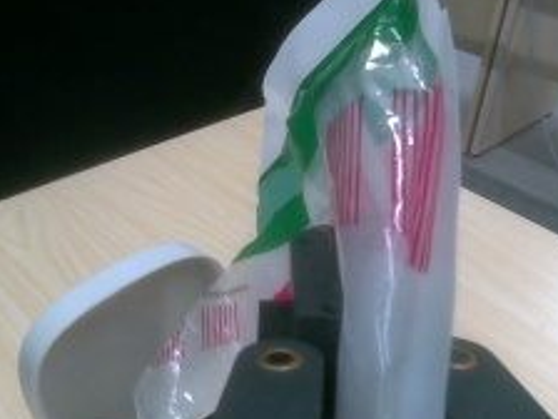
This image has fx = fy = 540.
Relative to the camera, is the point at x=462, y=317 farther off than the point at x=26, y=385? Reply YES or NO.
YES
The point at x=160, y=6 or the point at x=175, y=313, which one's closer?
The point at x=175, y=313
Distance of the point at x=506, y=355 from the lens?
36.4 centimeters
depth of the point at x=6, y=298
39.6 centimeters
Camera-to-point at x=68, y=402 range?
16.1 centimeters
